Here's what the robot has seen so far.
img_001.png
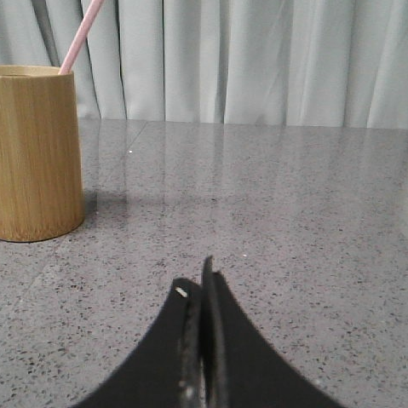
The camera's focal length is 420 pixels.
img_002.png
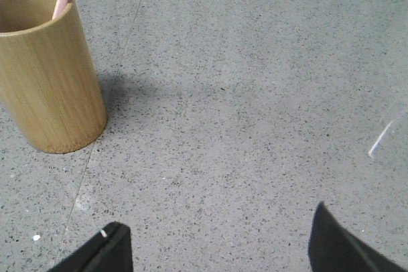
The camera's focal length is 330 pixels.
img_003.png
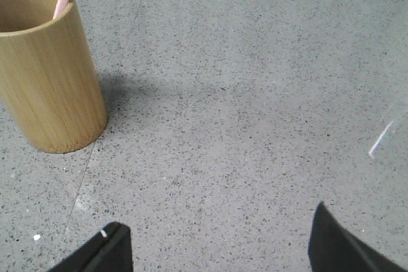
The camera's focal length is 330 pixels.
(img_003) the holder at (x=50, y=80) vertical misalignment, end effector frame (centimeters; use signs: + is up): 3.4
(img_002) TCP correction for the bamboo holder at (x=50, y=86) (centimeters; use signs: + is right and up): (-12.7, 2.9)
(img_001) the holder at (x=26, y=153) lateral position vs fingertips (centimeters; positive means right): -12.8
